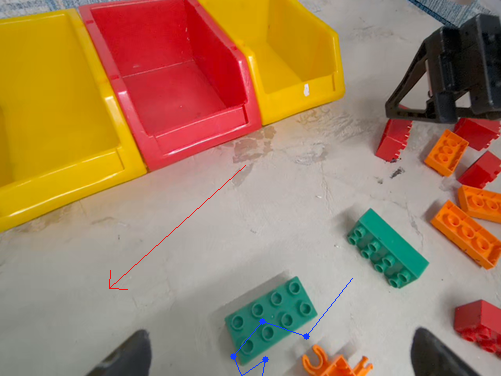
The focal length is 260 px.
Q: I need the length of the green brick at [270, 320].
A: 6 centimeters
